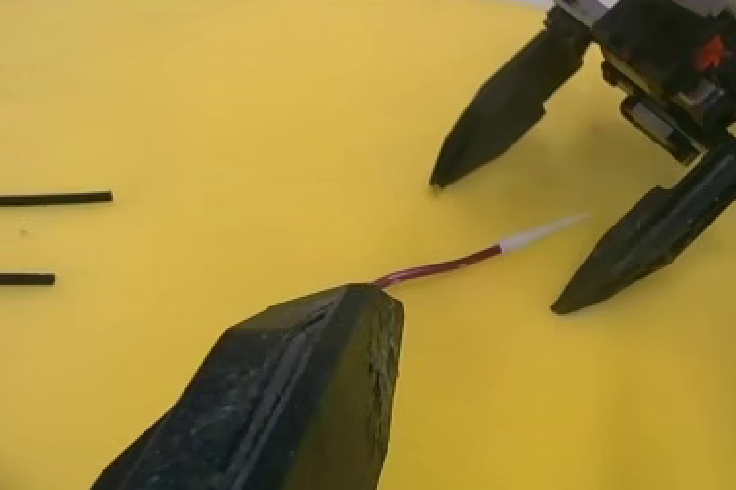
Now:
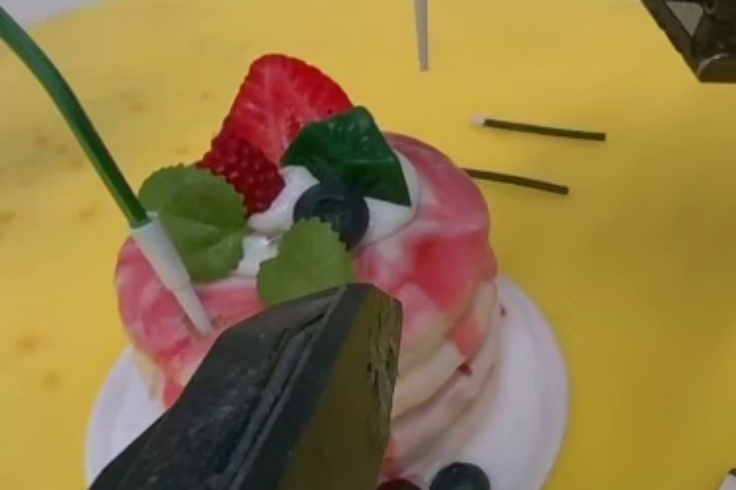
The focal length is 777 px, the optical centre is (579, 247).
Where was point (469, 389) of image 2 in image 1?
out of view
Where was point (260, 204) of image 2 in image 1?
out of view
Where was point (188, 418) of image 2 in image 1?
on the gripper
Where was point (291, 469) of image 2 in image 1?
on the gripper
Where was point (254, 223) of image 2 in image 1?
out of view
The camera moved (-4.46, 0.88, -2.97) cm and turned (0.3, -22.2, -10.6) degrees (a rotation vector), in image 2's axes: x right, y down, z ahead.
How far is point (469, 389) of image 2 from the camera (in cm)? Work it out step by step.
Match in image 1: out of view, so can't triangulate
Depth by eye ≈ 17.9 cm
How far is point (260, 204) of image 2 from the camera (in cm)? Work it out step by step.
Match in image 1: out of view, so can't triangulate
Depth by eye ≈ 17.5 cm
